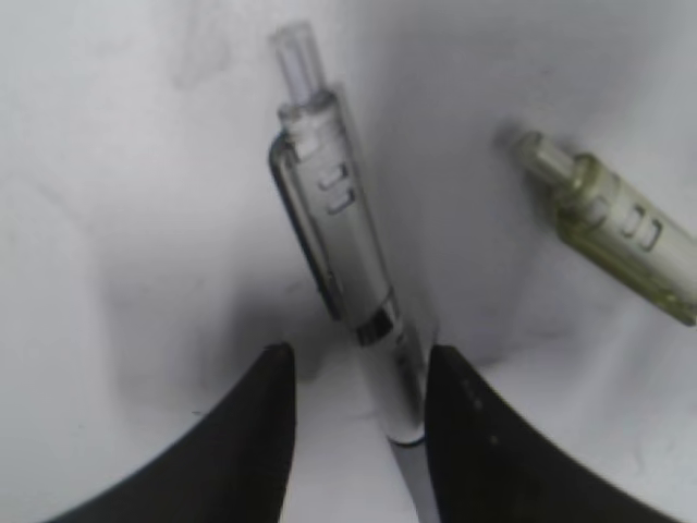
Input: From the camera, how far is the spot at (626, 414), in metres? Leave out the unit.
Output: 0.141
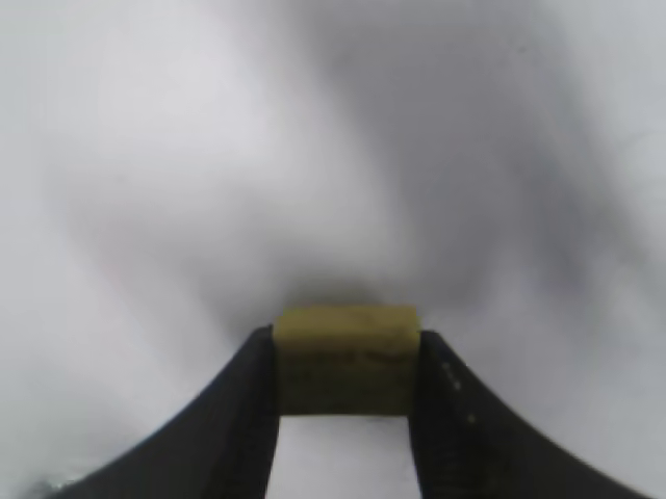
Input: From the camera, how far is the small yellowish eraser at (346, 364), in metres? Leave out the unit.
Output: 0.107
